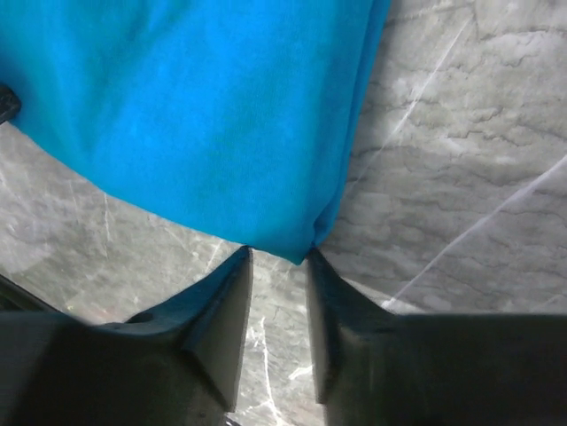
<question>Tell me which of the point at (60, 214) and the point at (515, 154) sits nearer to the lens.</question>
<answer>The point at (515, 154).</answer>
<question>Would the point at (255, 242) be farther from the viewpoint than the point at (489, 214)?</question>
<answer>Yes.</answer>
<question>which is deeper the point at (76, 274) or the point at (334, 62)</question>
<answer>The point at (76, 274).</answer>
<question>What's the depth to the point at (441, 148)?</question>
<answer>10.5 centimeters.</answer>
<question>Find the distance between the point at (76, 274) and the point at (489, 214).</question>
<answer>30.3 centimeters.</answer>
